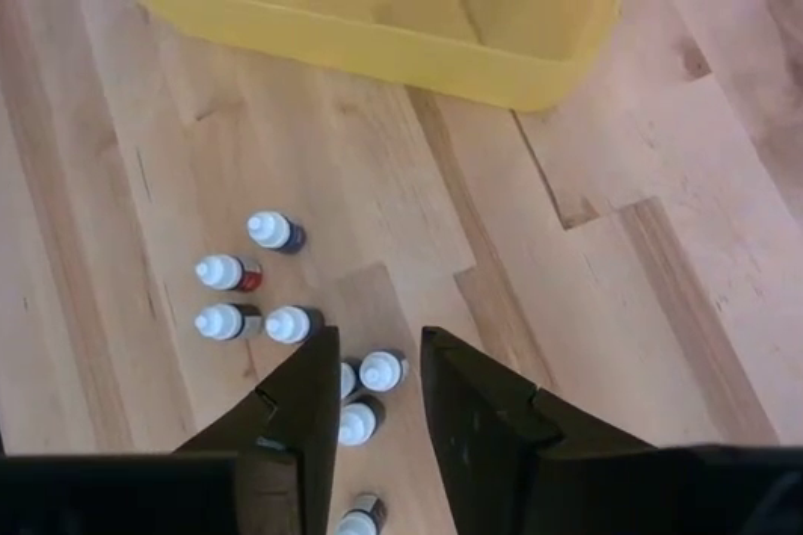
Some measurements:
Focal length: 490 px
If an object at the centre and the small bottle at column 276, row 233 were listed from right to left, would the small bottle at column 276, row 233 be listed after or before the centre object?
After.

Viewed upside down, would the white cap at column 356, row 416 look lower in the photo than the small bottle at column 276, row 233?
No.

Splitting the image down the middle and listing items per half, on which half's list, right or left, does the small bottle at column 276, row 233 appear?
Left.

